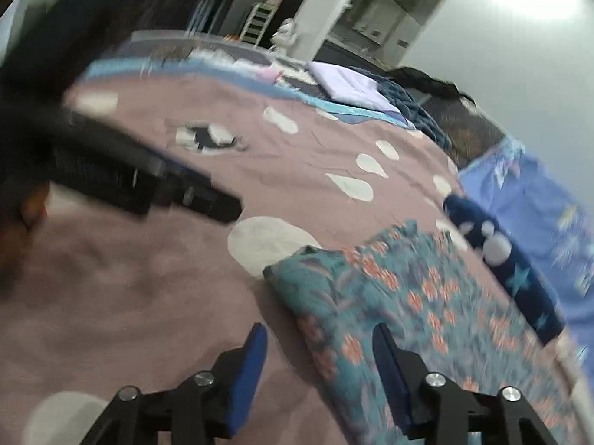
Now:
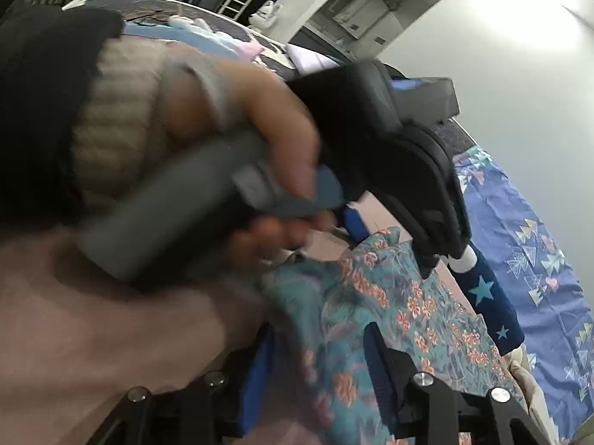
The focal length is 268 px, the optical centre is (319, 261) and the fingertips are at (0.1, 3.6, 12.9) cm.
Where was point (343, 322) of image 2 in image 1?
[350, 298]
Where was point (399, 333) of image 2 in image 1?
[409, 311]
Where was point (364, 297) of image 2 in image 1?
[372, 279]
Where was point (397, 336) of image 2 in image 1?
[407, 313]
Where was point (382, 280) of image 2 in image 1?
[395, 266]
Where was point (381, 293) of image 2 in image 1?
[391, 277]
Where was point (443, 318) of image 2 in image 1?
[466, 302]
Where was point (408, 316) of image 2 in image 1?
[421, 298]
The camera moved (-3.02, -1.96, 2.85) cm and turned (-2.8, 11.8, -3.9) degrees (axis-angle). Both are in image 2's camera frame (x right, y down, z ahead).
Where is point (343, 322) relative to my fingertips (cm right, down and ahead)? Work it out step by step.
In image 1: (350, 298)
Lens distortion: small
With the camera's turn undone = (350, 298) rotated by (2.8, -11.8, 3.9) degrees = (292, 285)
Disparity in x = 292 - 343 = -51 px
Pixels from centre = 292 - 319 = -27 px
Depth = (focal length * move right - pixels from centre * move ahead) / disparity = (268 * (-3.02) - (-27) * 2.85) / (-51) = (-809.36 - (-76.95)) / (-51) = -732.41 / (-51) = 14.4 cm
Right of the camera = (x - centre x) * depth / focal length = (343 - 319) * 14.4 / 268 = 1.3 cm
Down from the camera = (y - centre y) * depth / focal length = (322 - 261) * 14.4 / 268 = 3.3 cm
From the fingertips = (right, down, depth) - fingertips = (1.3, 3.3, 14.4) - (0.1, 3.6, 12.9) = (1.2, -0.3, 1.5) cm
If I closed now, would that point be between the fingertips? maybe
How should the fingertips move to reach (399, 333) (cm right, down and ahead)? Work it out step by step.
In image 1: (409, 311)
Lens distortion: small
With the camera's turn undone = (409, 311) rotated by (2.8, -11.8, 3.9) degrees = (347, 299)
Disparity in x = 347 - 399 = -52 px
Pixels from centre = 347 - 319 = 28 px
Depth = (focal length * move right - pixels from centre * move ahead) / disparity = (268 * (-3.02) - 28 * 2.85) / (-52) = (-809.36 - 79.8) / (-52) = -889.16 / (-52) = 17.1 cm
Right of the camera: about 5.4 cm
Down from the camera: about 4.9 cm
From the fingertips = (right, down, depth) - fingertips = (5.4, 4.9, 17.1) - (0.1, 3.6, 12.9) = (5.3, 1.3, 4.2) cm
If I closed now, would that point be between the fingertips? no
